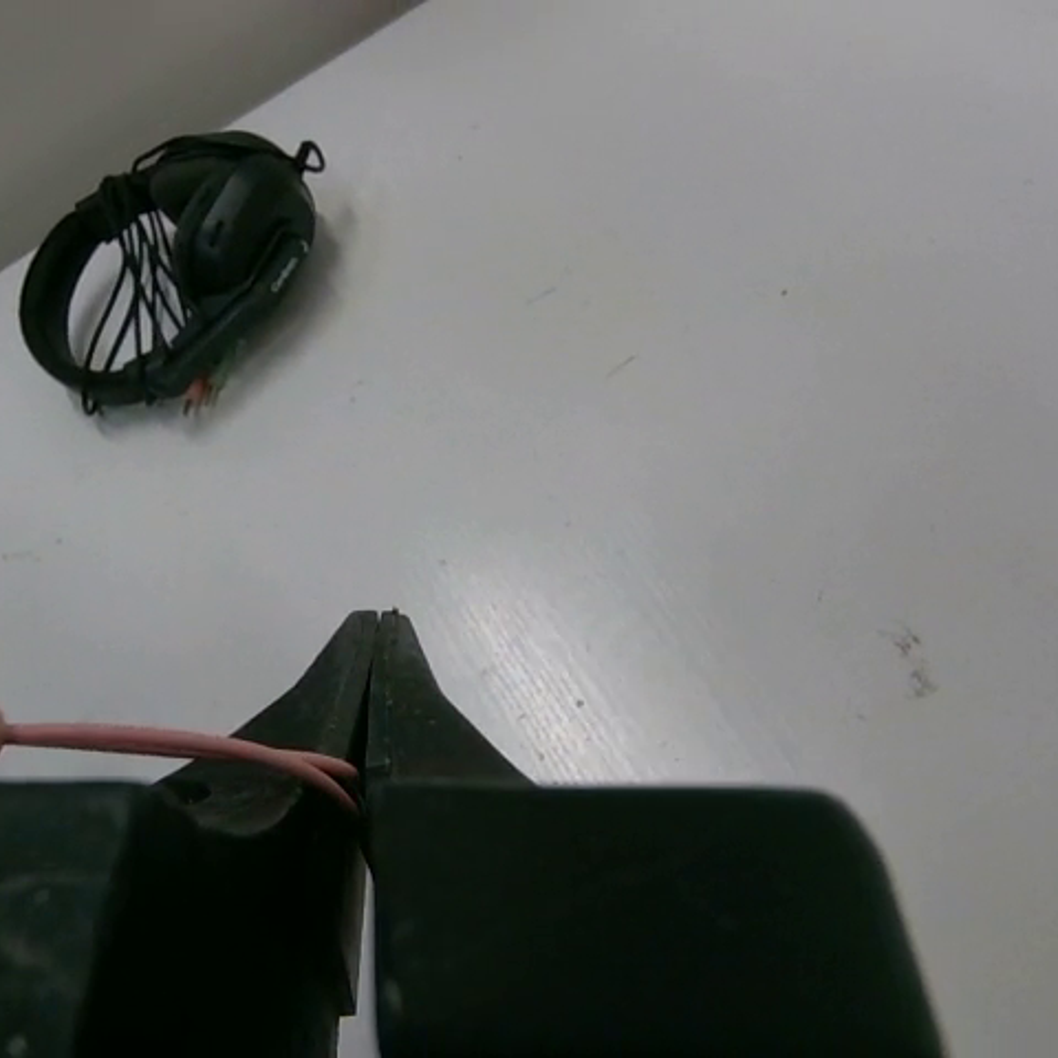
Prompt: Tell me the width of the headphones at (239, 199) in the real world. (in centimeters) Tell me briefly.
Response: Edge to edge, the headphones at (239, 199) spans 17.6 cm.

